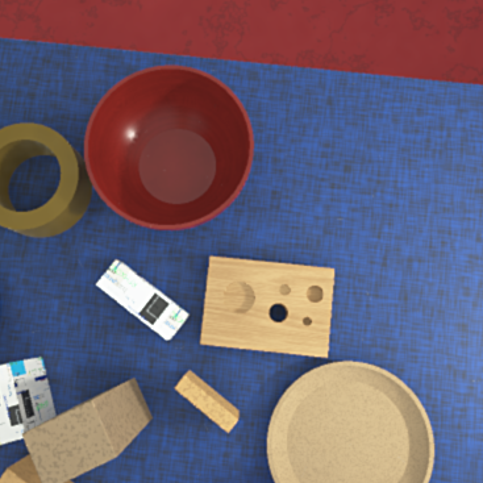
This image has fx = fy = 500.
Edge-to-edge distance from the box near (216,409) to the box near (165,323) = 4 centimeters
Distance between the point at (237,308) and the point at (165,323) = 8 centimeters
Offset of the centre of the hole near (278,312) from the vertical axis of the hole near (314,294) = 4 centimeters
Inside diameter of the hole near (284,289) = 1 centimeter
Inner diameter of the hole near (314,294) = 2 centimeters
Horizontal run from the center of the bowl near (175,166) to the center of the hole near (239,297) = 16 centimeters
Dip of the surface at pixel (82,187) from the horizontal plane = 89°
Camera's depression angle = 81°
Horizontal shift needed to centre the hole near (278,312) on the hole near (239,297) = 4 centimeters
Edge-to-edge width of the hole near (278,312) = 2 centimeters
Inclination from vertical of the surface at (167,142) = 90°
